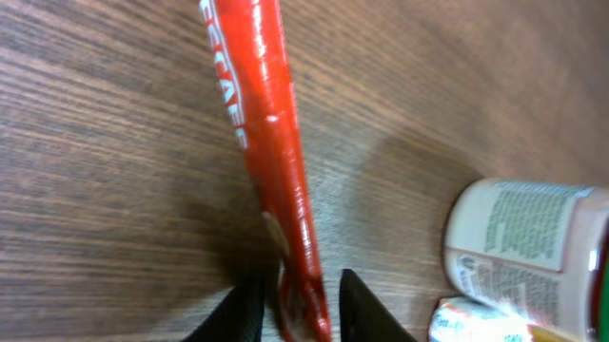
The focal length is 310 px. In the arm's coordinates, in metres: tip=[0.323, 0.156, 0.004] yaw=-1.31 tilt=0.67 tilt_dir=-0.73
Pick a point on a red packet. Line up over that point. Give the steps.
Red packet: at (242, 20)
Going straight down, the gripper lands at: (291, 277)
Gap right in the image ~ -0.015 m
Gap up in the image ~ 0.077 m
Image right, in the arm's axes = (cos(yaw), sin(yaw)) = (cos(-1.31), sin(-1.31)) = (0.258, -0.966)
Image up, in the arm's axes = (-sin(yaw), cos(yaw)) = (0.966, 0.258)
Move = gap right * image right + gap up * image up = -0.015 * (0.258, -0.966) + 0.077 * (0.966, 0.258) = (0.071, 0.034) m
New position = tip + move = (0.323, 0.156) + (0.071, 0.034) = (0.394, 0.190) m
Length of the move = sqrt(0.071**2 + 0.034**2) = 0.079 m
Lined up already (within 0.02 m)? 0.079 >= 0.02, so no
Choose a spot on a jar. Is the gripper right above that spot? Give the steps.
Jar: at (527, 243)
Going straight down, the gripper lands at: (291, 277)
Gap right in the image ~ 0.096 m
Gap up in the image ~ 0.002 m
Image right, in the arm's axes = (cos(yaw), sin(yaw)) = (cos(-1.31), sin(-1.31)) = (0.258, -0.966)
Image up, in the arm's axes = (-sin(yaw), cos(yaw)) = (0.966, 0.258)
Move = gap right * image right + gap up * image up = 0.096 * (0.258, -0.966) + 0.002 * (0.966, 0.258) = (0.027, -0.092) m
New position = tip + move = (0.323, 0.156) + (0.027, -0.092) = (0.350, 0.064) m
Length of the move = sqrt(0.027**2 + (-0.092)**2) = 0.096 m
Lined up (within 0.02 m)? 0.096 >= 0.02, so no
